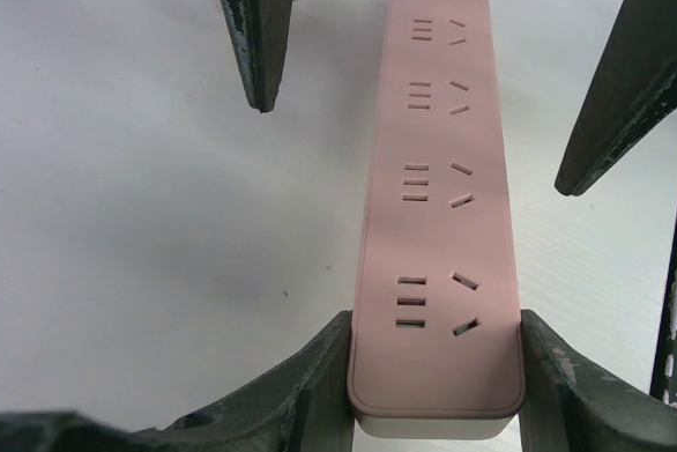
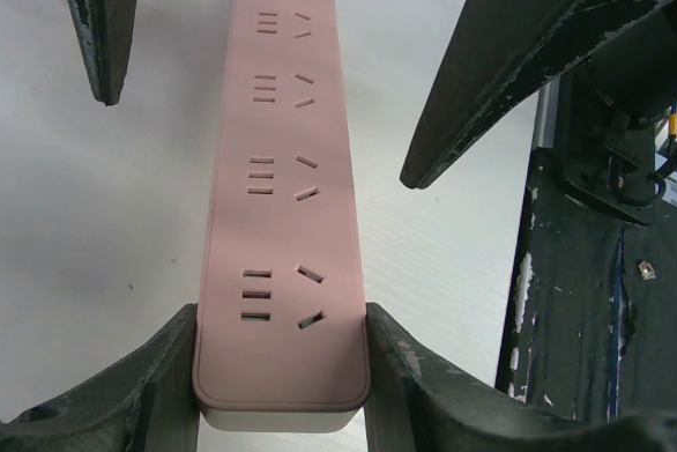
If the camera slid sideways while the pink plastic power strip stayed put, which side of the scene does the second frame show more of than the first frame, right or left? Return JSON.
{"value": "right"}
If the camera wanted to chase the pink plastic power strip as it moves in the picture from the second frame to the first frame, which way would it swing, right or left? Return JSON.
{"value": "right"}
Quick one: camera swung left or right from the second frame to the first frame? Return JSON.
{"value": "left"}
